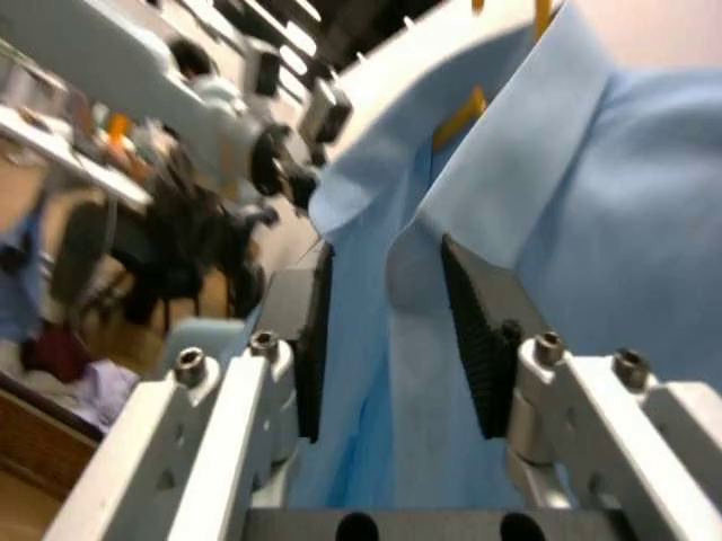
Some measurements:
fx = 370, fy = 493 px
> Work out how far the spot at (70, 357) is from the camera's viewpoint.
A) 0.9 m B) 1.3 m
B)
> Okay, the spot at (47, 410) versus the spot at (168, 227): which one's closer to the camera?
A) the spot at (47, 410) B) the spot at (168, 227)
A)
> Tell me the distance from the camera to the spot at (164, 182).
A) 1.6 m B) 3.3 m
A)
